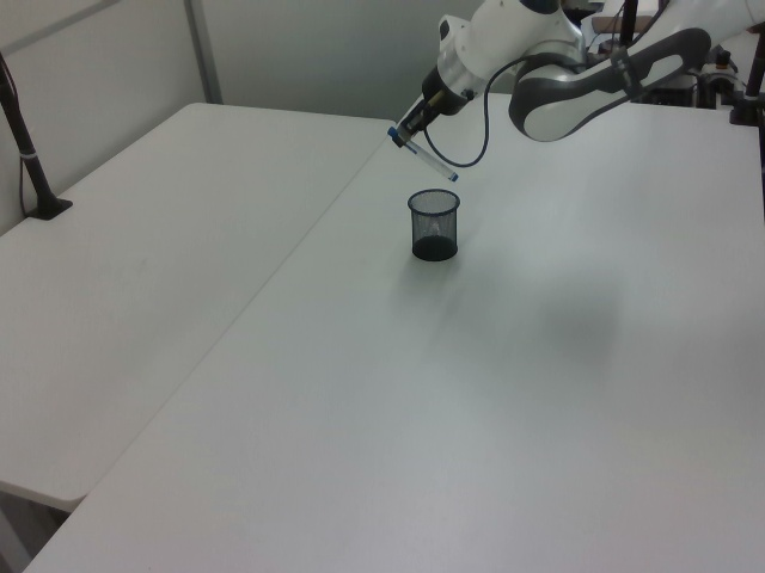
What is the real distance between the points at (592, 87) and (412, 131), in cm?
29.7
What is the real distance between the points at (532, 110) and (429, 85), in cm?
19.6
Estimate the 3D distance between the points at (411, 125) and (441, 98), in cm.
6.5
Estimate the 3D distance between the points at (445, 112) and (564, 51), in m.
0.205
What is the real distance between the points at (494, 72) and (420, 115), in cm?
14.6
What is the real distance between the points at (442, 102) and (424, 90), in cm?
3.6
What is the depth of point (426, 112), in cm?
112.4
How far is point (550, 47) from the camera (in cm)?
98.8
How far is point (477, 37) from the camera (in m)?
0.989
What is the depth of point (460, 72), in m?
1.034
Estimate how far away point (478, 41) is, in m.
0.989
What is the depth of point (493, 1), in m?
0.961
